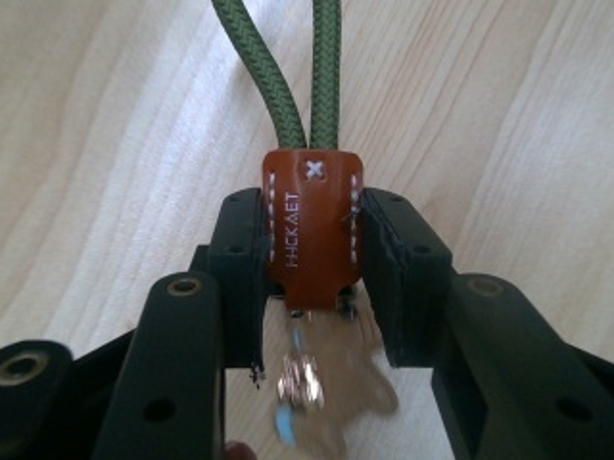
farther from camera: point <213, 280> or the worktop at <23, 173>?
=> the worktop at <23, 173>
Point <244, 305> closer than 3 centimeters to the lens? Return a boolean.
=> false
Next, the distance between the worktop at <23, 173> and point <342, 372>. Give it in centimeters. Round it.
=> 13 centimeters
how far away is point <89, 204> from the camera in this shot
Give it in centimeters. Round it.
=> 14 centimeters
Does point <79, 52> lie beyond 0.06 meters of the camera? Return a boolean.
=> true
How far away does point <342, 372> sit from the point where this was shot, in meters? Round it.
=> 0.14 meters
